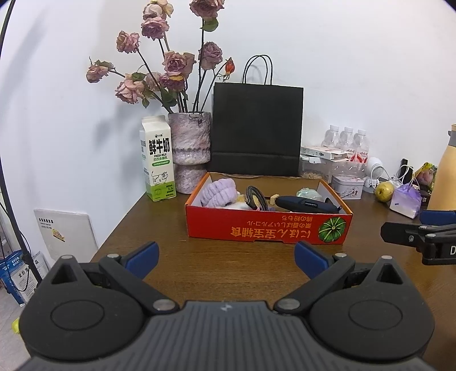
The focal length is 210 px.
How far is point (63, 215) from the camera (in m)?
0.780
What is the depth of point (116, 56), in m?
0.573
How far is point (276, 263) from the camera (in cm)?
34.6
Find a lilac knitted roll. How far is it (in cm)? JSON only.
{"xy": [218, 193], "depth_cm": 43.1}
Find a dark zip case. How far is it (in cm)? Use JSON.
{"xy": [305, 204], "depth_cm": 41.7}
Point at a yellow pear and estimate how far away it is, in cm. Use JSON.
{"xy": [384, 191], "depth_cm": 56.0}
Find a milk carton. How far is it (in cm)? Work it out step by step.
Location: (157, 160)
Edges: (153, 116), (160, 200)
Apparent size = sqrt((160 - 153)^2 + (200 - 116)^2) = 84 px
Actual size: about 23.3 cm
Distance from the camera = focal length * actual size / apparent size = 210 * 23.3 / 84 = 58.2 cm
